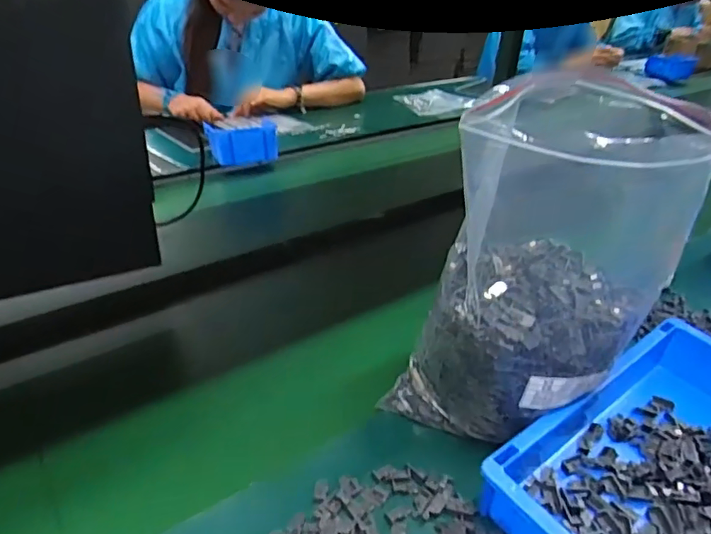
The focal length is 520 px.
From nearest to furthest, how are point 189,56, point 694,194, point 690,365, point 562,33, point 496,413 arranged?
point 694,194 → point 496,413 → point 690,365 → point 189,56 → point 562,33

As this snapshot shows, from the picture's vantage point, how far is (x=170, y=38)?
4.343 ft

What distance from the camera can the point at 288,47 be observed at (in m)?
1.402

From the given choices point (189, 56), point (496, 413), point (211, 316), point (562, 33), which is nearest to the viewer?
point (496, 413)

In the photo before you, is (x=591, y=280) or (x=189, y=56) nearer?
(x=591, y=280)

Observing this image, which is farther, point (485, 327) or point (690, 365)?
point (690, 365)

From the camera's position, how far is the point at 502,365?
0.393 meters

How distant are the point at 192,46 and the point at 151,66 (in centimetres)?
12.2

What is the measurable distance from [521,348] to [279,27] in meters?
1.243

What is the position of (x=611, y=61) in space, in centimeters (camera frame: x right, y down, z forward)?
(96.7, -77.2, 195.2)

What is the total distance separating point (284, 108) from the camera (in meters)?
1.391

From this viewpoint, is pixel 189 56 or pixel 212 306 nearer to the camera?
pixel 212 306

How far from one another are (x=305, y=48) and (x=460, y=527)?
130.0 centimetres

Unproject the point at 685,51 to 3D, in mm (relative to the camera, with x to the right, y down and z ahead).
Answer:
(1331, -868, 2080)

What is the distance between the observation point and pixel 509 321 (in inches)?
15.69

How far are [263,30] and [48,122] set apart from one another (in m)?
0.946

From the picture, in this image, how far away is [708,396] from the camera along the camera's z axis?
0.530 m

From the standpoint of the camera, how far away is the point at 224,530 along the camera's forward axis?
390 millimetres

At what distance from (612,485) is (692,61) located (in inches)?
84.10

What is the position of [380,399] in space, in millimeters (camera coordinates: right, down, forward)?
(24, 130, 510)

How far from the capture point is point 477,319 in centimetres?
39.0

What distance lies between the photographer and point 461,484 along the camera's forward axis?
43.5cm

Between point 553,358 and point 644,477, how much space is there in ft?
0.476
